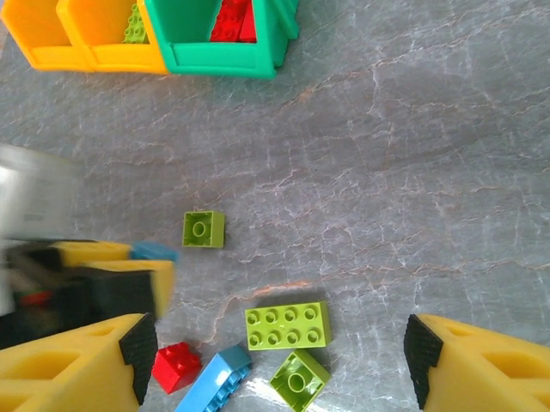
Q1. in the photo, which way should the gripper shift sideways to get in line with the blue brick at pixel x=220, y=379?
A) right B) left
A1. B

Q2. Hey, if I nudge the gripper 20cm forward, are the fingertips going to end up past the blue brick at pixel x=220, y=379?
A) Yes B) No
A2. A

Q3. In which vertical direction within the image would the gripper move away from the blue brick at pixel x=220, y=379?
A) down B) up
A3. B

